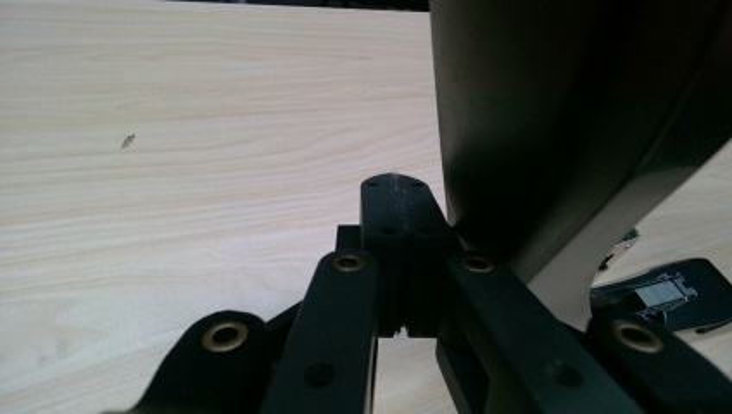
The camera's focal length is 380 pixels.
Out of point column 147, row 363 and point column 358, row 95, which is closer in? Answer in JSON.
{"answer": "point column 147, row 363"}
What's the distance to point column 368, row 100 from the camera position in centimeters? Answer in JSON.
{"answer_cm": 36.2}
Compute the norm of the vector from point column 368, row 100 to point column 370, row 109. [centimeters] Answer in JSON.
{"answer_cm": 1.3}
Give the 3D distance separating point column 246, row 125 and point column 432, row 157. [centimeters] Answer in JSON.
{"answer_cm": 16.0}
depth from camera for point column 246, row 125
[centimeters] Answer in JSON.
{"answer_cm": 30.7}
